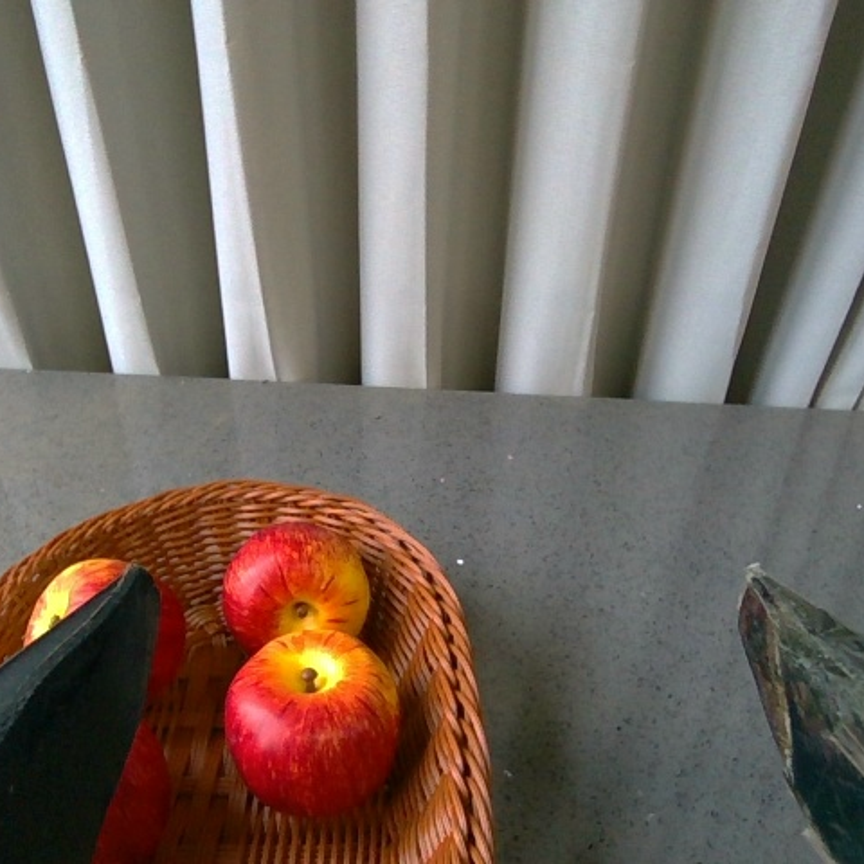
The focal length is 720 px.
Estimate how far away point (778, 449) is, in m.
0.599
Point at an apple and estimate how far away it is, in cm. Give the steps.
Position in the image: (312, 702)
Opposite edges: (312, 630), (312, 816)
Apparent size = 816 - 630 = 186 px
Physical size ≈ 7.0 cm
Distance from the camera = focal length * physical size / apparent size = 720 * 7.0 / 186 = 27.1 cm
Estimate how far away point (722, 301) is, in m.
0.611
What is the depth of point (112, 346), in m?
0.710
